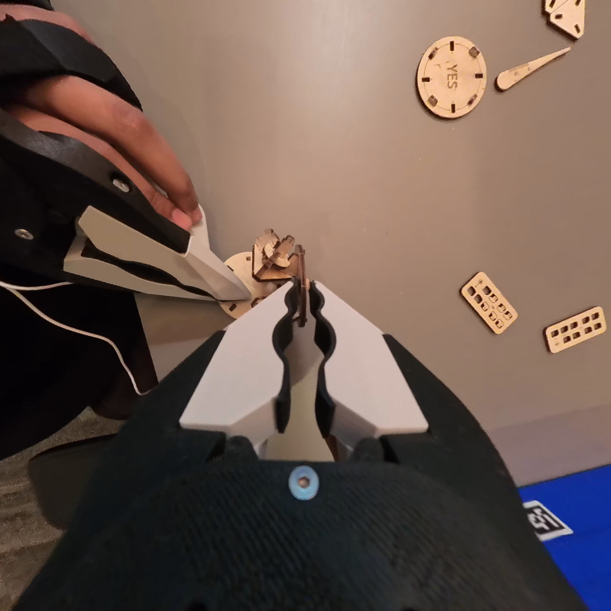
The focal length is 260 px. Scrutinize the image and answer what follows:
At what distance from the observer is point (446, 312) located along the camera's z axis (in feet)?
0.71

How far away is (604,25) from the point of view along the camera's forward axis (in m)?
0.19

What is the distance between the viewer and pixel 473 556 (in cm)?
4.1

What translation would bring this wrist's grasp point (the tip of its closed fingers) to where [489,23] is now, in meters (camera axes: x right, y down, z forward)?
(0.134, -0.192, 0.035)

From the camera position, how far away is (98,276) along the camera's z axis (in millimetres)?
146

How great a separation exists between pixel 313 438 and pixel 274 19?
1.036 feet

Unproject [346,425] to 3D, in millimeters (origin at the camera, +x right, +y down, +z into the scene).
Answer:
(11, 33, 70)

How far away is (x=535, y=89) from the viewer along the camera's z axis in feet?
0.65

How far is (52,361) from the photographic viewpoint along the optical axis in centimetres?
20.6

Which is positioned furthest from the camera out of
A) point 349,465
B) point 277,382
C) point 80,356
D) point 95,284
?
point 80,356

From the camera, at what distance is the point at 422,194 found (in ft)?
0.66

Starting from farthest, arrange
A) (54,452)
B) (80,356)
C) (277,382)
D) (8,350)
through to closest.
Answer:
(54,452) > (80,356) > (8,350) > (277,382)

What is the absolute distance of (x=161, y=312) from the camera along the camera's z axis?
0.644 feet

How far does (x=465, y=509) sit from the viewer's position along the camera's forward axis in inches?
1.82

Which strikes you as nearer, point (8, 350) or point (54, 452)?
point (8, 350)

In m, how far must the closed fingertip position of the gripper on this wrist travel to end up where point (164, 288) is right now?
0.09

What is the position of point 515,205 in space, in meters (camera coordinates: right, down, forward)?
(0.170, -0.081, 0.208)

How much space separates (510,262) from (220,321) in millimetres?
244

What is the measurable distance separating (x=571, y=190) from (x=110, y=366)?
0.43 metres

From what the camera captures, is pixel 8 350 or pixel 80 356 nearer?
pixel 8 350

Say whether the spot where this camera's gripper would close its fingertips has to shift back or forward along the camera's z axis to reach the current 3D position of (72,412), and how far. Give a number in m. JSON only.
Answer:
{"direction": "forward", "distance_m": 0.084}

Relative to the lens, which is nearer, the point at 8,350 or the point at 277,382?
the point at 277,382

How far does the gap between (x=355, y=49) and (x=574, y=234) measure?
0.749 ft

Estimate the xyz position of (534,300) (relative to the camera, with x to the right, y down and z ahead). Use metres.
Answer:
(0.198, -0.004, 0.221)

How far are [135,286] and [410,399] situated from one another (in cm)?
16.3

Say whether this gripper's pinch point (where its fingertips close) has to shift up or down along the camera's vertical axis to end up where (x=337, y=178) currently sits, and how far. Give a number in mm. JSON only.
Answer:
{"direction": "up", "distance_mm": 82}

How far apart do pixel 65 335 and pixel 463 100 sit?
355 mm
